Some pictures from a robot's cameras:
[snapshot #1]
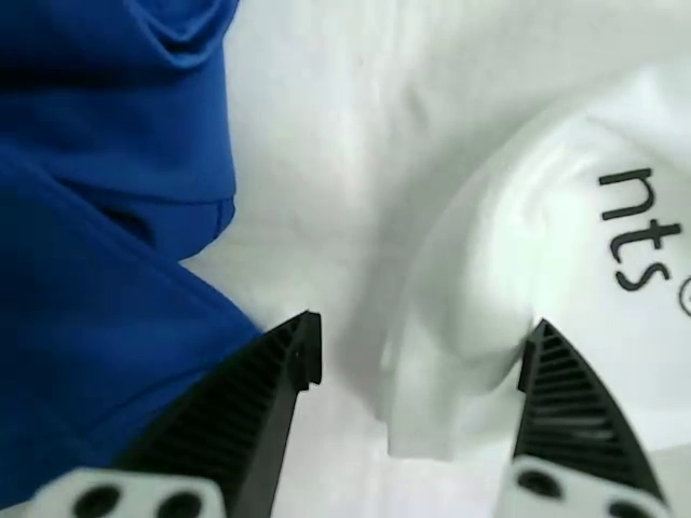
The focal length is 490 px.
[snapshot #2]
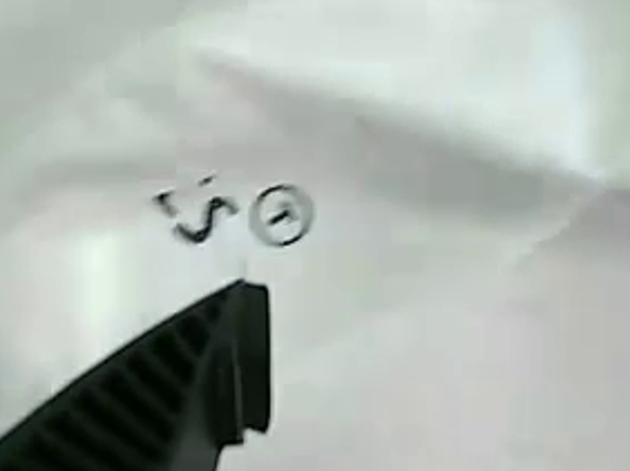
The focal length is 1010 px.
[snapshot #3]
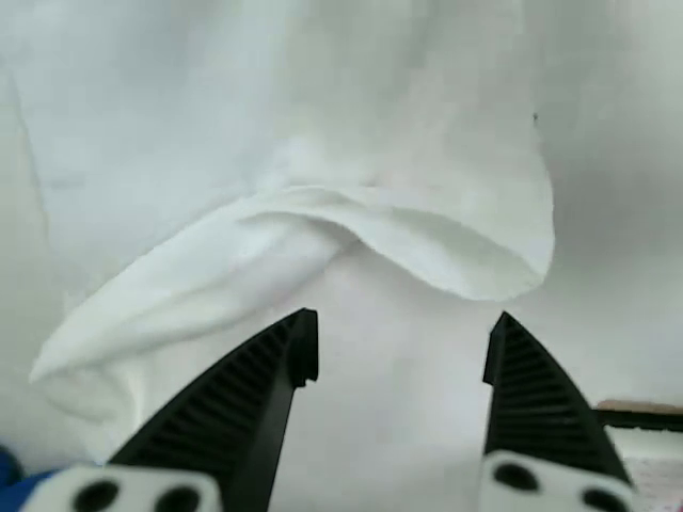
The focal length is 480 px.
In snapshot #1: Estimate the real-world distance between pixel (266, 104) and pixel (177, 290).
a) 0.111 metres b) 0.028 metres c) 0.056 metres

c) 0.056 metres

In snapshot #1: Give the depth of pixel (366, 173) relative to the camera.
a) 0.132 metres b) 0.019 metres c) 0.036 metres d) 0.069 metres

a) 0.132 metres

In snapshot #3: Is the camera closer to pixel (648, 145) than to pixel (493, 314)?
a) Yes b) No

a) Yes

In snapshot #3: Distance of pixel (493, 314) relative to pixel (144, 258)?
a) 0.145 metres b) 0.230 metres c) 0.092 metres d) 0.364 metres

a) 0.145 metres

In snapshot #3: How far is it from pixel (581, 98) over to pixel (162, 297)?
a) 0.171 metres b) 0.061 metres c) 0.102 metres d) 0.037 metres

a) 0.171 metres

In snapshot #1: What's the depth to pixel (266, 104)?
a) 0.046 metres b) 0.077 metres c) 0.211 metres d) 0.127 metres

d) 0.127 metres

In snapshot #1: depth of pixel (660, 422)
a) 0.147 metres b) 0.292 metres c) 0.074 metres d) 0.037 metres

a) 0.147 metres

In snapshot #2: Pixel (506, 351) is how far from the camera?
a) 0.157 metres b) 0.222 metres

b) 0.222 metres

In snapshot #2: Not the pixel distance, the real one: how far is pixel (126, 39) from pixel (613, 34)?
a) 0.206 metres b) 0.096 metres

b) 0.096 metres

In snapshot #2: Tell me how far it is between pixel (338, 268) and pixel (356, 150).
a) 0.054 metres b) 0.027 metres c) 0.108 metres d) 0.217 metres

b) 0.027 metres

